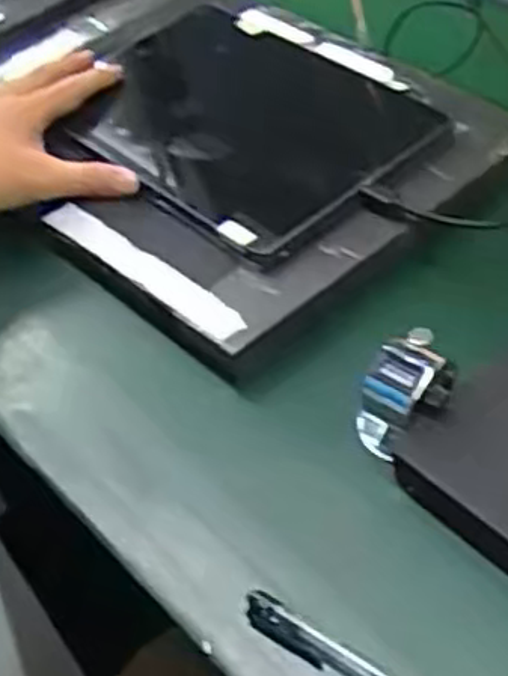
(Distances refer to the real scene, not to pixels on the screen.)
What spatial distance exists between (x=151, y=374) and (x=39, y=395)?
0.061 meters

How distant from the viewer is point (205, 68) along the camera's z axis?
0.688 metres

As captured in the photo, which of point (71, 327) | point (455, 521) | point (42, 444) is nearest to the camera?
point (455, 521)

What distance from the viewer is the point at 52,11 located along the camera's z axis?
0.791 meters

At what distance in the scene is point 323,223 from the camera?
0.562 metres

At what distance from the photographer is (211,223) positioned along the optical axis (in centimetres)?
57.0

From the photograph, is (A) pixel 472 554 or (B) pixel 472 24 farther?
(B) pixel 472 24

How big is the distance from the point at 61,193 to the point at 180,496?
218 mm

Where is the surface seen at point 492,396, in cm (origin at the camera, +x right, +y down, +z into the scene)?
(11.8, 2.9, 47.4)

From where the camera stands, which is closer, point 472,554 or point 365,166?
point 472,554

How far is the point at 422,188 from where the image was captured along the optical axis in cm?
58.4

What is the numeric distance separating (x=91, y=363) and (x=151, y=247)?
7.7 centimetres

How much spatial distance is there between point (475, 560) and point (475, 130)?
292 millimetres

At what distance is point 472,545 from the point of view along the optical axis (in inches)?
17.24

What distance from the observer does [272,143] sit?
614 mm

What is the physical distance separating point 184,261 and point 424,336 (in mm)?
163

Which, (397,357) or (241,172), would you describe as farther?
(241,172)

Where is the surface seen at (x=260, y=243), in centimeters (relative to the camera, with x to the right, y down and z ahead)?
(0.4, -5.3, 55.3)

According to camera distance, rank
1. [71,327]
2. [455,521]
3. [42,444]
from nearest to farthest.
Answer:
[455,521] → [42,444] → [71,327]

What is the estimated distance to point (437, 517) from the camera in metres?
0.457

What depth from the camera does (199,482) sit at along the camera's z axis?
49.2 centimetres

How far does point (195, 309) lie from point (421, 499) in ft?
0.553

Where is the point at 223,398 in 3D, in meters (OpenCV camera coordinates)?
(-0.015, 0.033, 0.530)
